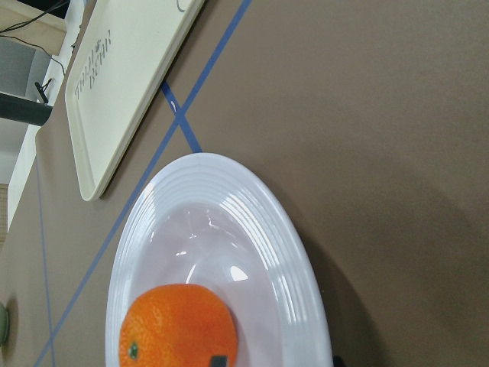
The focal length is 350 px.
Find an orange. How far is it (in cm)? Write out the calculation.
Position in the image: (177, 325)
Endpoints: (122, 325), (234, 325)
Size in pixels = 234 - 122 = 112 px
True size ≈ 6.1 cm
Depth = focal length * true size / size in pixels = 350 * 6.1 / 112 = 19.1 cm
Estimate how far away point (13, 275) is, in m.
0.747
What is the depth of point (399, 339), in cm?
15.2
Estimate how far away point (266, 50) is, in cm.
24.2
